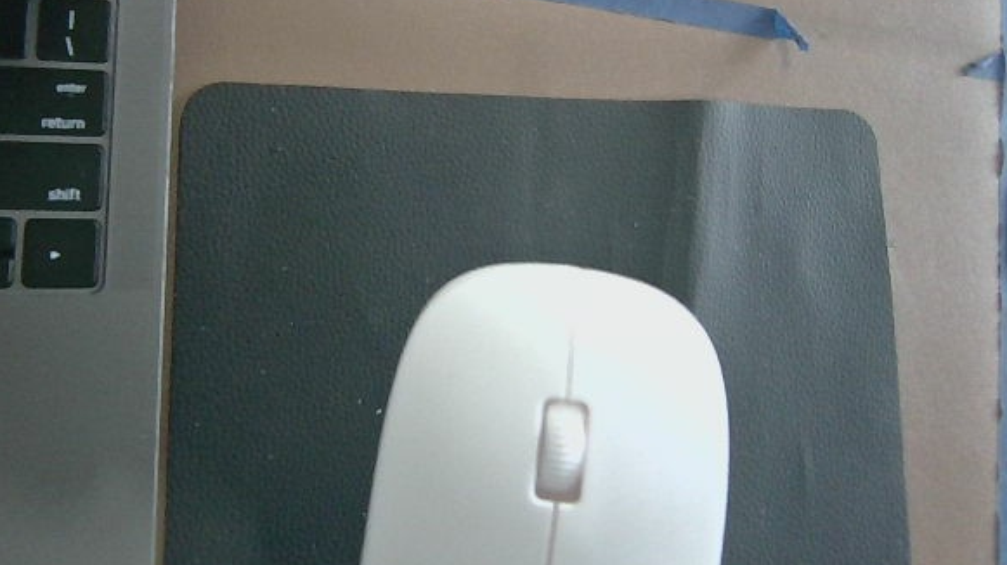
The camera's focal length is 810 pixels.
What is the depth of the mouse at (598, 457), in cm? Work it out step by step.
Real span ~ 5.3 cm
Opposite edges: (381, 449), (727, 463)
Span in pixels = sqrt((727 - 381)**2 + (463 - 449)**2) = 346 px
Distance from the camera = focal length * real span / span in pixels = 810 * 5.3 / 346 = 12.4 cm
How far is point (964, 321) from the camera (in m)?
0.251
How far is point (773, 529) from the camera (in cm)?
22.9
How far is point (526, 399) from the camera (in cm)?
12.0
